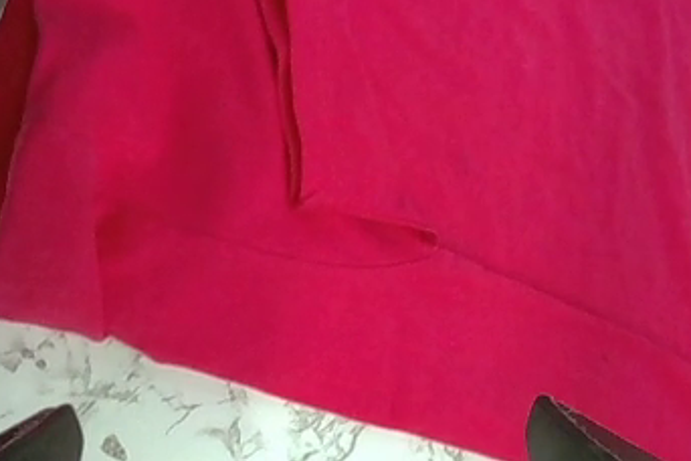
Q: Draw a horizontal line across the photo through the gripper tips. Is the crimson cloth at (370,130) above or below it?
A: Above.
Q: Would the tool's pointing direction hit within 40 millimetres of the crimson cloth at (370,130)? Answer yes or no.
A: No.
